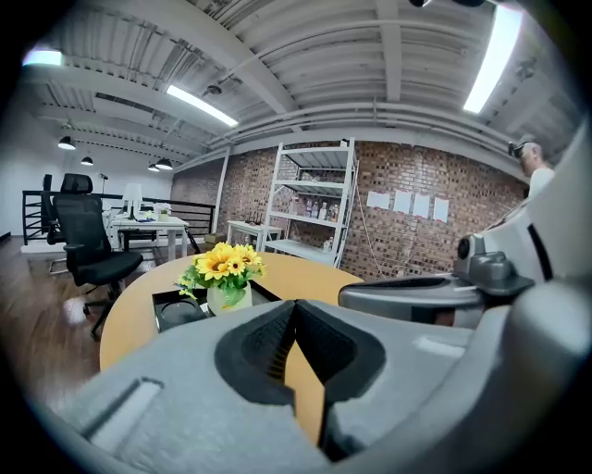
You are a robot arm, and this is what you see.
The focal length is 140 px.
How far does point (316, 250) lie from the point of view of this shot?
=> Roughly 6.5 ft from the viewpoint.
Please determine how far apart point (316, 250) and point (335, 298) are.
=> Approximately 4.8 ft.
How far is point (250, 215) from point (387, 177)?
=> Around 8.7 ft.
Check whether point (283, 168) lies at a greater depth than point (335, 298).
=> yep
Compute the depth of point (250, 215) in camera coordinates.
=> Estimated at 9.6 ft.
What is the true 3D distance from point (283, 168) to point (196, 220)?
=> About 9.7 ft apart.
